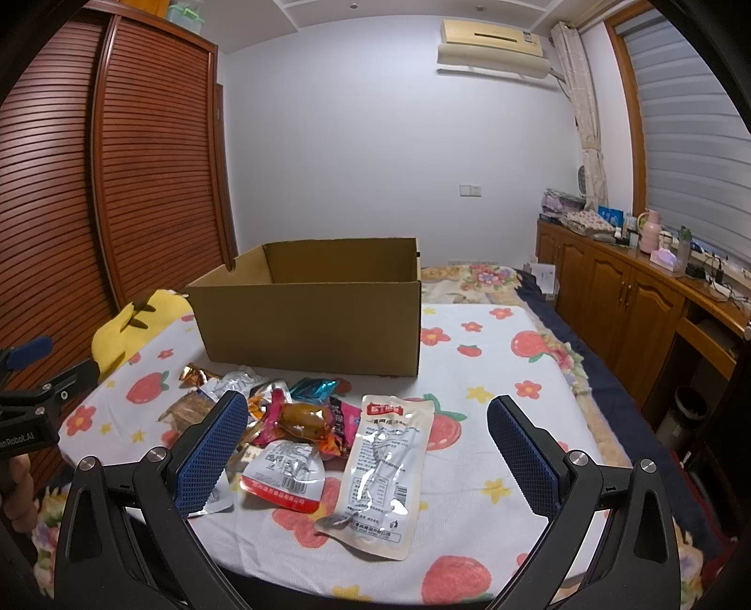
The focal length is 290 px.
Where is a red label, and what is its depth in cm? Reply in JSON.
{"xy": [374, 409], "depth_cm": 28.3}
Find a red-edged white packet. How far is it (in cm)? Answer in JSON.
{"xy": [287, 475], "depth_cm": 19.8}
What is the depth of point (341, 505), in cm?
17.7
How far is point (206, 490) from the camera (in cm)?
6.5
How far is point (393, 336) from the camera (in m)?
0.316
